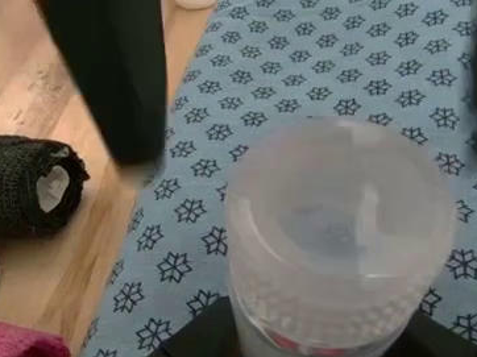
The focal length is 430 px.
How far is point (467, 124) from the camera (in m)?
0.133
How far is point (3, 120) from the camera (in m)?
0.224
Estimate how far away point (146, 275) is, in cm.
11.6
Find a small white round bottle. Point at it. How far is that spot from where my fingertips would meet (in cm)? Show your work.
Where the fingertips would meet: at (304, 314), depth: about 10.9 cm
Small white round bottle: at (337, 257), depth: about 6.4 cm
Ahead = object depth - fingertip depth = 6.4 - 10.9 = -4.5 cm
Right of the fingertips: about 0.1 cm
Down from the fingertips: about -1.6 cm
Total distance = sqrt(ahead^2 + right^2 + down^2) = sqrt((-4.5)^2 + 0.1^2 + (-1.6)^2) = 4.8 cm
